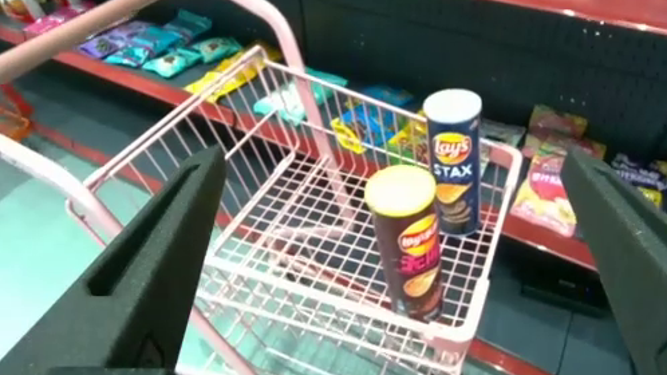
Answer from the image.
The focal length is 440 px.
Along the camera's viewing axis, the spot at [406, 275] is 0.463 meters out.
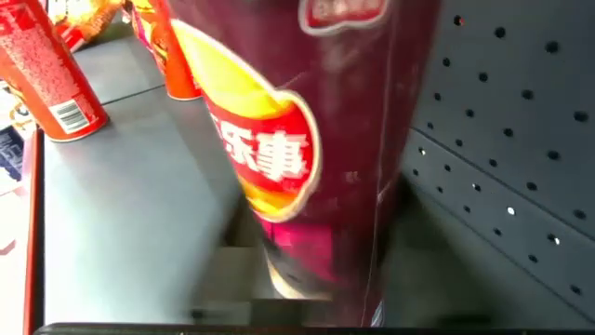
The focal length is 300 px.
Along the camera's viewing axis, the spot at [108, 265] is 0.226 meters out.
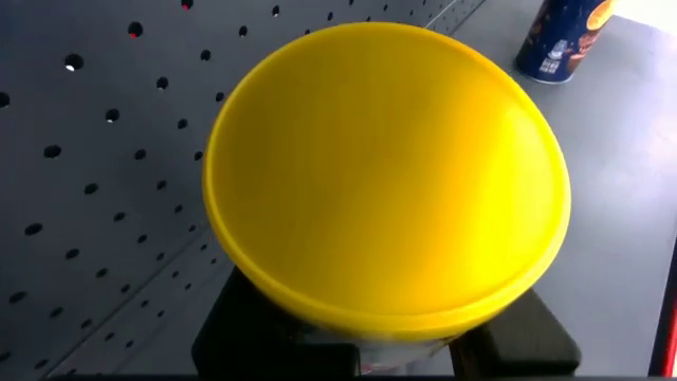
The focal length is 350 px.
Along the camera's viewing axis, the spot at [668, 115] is 0.367 meters out.
